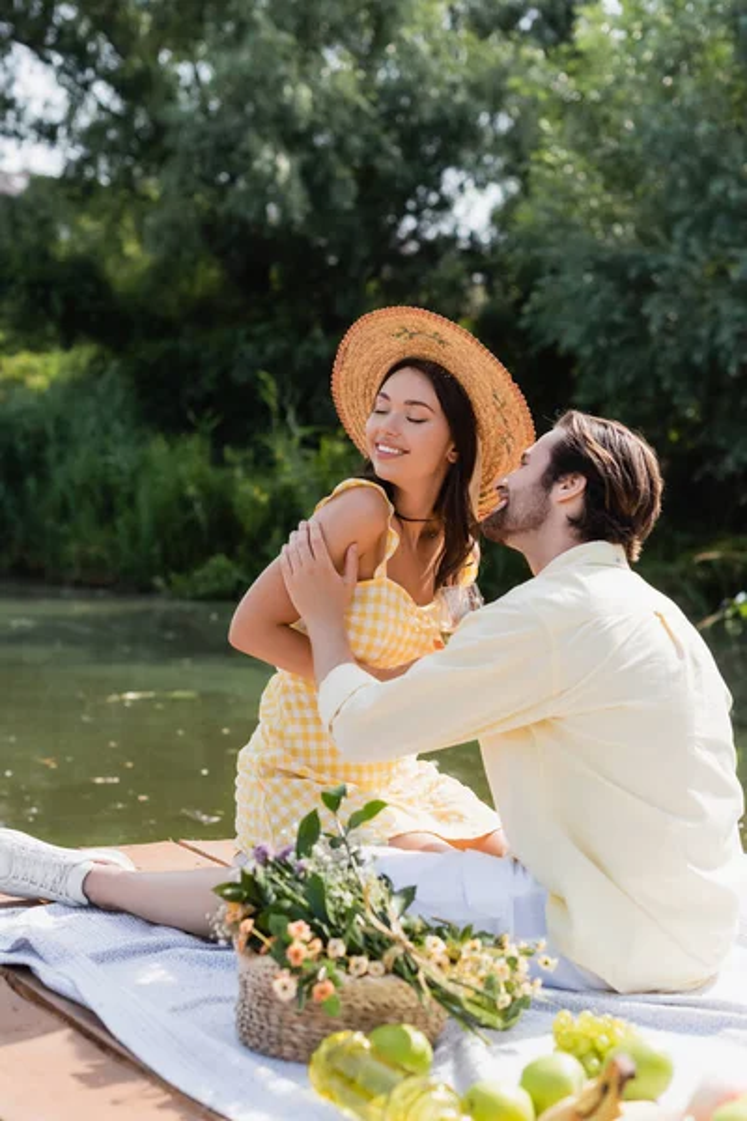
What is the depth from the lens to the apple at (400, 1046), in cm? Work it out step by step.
Edge pixels: (371, 1049), (432, 1049)
Real span parallel to the image plane ≈ 8.4 cm
Apparent span = 432 − 371 = 61 px
Focal length ≈ 1500 px
Depth = focal length × real span ÷ apparent span = 1500 × 8.4 ÷ 61 = 206.6 cm
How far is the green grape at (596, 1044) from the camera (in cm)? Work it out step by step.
Edge pixels: (558, 1013), (610, 1056)
Real span parallel to the image plane ≈ 9.4 cm
Apparent span = √((610 − 558)² + (1056 − 1013)²) = 67 px
Depth = focal length × real span ÷ apparent span = 1500 × 9.4 ÷ 67 = 210.4 cm
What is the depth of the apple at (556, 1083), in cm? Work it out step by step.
Edge pixels: (526, 1092), (578, 1062)
Real span parallel to the image plane ≈ 8.0 cm
Apparent span = √((578 − 526)² + (1092 − 1062)²) = 60 px
Depth = focal length × real span ÷ apparent span = 1500 × 8.0 ÷ 60 = 200.0 cm
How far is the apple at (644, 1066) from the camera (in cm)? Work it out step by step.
Edge pixels: (639, 1035), (639, 1101)
Real span parallel to the image plane ≈ 9.0 cm
Apparent span = 1101 − 1035 = 66 px
Depth = focal length × real span ÷ apparent span = 1500 × 9.0 ÷ 66 = 204.5 cm
